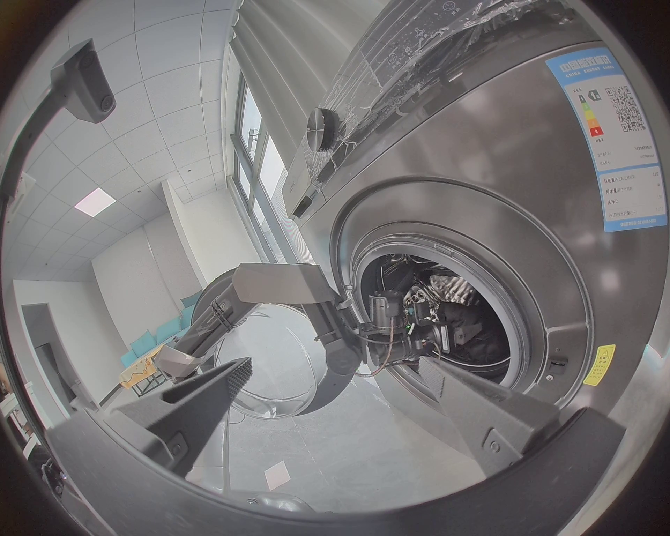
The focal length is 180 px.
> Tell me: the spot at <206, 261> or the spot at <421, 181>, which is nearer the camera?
spot at <421, 181>
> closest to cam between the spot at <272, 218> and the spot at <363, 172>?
spot at <363, 172>
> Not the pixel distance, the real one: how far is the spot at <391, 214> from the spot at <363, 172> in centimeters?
6.0
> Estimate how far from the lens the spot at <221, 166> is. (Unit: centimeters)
284.4
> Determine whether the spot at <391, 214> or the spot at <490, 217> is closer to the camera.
spot at <490, 217>
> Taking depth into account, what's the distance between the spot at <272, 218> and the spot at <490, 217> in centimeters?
281.4
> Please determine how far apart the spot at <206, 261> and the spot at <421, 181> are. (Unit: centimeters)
401.5
